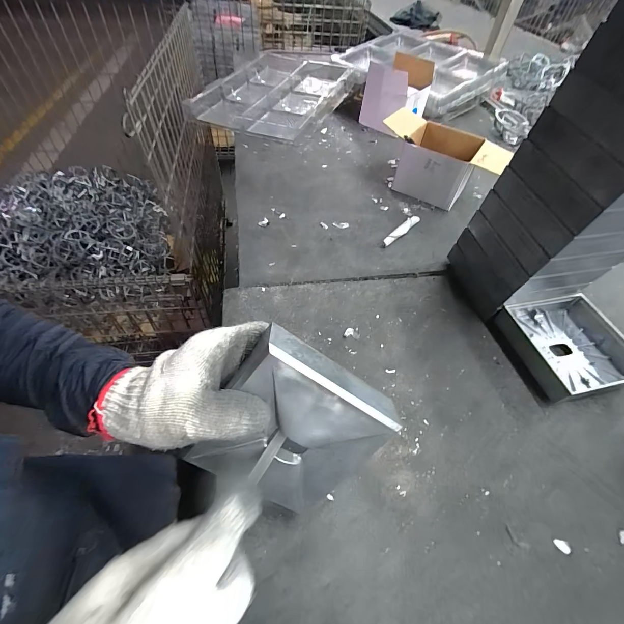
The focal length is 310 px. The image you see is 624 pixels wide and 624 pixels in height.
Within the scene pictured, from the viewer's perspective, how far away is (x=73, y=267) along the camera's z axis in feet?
3.820

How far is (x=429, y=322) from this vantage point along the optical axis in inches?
18.05

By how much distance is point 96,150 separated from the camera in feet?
4.884

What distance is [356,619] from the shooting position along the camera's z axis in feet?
0.832

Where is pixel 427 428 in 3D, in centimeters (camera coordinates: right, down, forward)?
(13.5, 13.6, 35.9)

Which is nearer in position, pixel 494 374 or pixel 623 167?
pixel 623 167

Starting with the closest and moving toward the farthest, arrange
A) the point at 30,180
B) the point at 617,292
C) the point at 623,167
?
1. the point at 623,167
2. the point at 617,292
3. the point at 30,180

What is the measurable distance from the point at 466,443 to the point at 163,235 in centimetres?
134.0

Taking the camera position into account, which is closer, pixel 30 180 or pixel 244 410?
pixel 244 410

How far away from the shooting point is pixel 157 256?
1239 millimetres

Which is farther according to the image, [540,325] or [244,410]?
[540,325]

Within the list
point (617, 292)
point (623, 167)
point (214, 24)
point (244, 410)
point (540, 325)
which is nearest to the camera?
point (244, 410)

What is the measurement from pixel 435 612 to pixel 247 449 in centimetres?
21.6

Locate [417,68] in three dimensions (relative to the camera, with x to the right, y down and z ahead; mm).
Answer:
(265, -612, 772)

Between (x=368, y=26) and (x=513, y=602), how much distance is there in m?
1.979

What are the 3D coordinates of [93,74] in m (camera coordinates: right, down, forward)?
(-0.898, -0.979, 1.262)

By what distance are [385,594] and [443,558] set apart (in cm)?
6.2

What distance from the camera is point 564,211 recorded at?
328mm

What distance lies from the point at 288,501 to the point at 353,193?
1.892 ft

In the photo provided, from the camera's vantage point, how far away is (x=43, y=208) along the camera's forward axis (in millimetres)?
1228

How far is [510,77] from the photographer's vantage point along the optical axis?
1134 millimetres

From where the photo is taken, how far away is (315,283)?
0.484 meters

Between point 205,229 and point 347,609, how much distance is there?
55.31 inches
